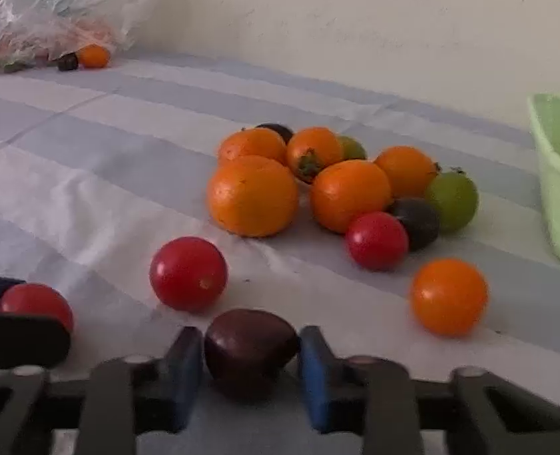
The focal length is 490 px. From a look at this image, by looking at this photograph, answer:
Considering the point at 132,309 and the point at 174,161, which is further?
the point at 174,161

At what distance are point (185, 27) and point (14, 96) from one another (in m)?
0.24

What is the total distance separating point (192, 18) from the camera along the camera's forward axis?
551mm

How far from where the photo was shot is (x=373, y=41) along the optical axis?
0.47 metres

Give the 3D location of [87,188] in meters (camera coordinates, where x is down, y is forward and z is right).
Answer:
(-0.022, 0.266, -0.109)

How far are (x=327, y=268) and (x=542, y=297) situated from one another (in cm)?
10.1

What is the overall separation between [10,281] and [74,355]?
3.9cm

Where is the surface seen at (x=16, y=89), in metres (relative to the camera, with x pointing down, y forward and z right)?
(-0.139, 0.434, -0.263)

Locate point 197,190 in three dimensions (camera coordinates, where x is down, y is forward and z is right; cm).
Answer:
(-2.0, 26.9, -4.5)

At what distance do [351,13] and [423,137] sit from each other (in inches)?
7.22

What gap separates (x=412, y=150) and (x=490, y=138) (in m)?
0.16

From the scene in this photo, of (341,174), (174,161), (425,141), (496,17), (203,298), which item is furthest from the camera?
(496,17)

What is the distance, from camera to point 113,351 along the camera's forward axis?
0.555 feet

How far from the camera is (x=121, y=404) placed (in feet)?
0.25

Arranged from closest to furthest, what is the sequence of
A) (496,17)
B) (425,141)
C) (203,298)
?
(203,298)
(425,141)
(496,17)

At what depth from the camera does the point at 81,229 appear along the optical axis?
232 millimetres

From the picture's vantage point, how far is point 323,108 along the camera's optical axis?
0.41 m

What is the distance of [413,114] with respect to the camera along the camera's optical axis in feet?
1.35

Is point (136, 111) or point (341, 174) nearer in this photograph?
point (341, 174)

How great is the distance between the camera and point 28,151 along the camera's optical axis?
30.8 centimetres

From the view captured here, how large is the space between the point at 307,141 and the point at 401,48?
0.880 ft

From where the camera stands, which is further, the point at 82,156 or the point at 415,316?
the point at 82,156

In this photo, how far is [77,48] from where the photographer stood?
1.640ft
